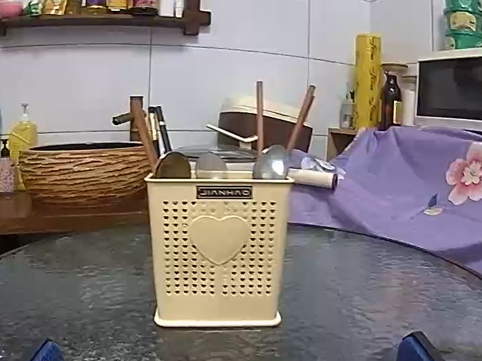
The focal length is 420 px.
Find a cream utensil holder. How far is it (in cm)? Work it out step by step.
Location: (221, 254)
Edge pixels: (152, 251), (283, 251)
Apparent size = 283 - 152 = 131 px
True size ~ 13.2 cm
Distance from the camera = focal length * true size / apparent size = 420 * 13.2 / 131 = 42.3 cm
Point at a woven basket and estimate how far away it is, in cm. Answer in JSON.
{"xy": [86, 172], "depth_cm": 93.5}
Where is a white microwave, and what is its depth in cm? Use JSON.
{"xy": [476, 88], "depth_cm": 98.6}
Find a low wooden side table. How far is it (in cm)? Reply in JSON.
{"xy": [15, 218], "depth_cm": 87.3}
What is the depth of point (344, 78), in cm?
156.6
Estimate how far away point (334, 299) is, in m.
0.510
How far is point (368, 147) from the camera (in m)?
1.299
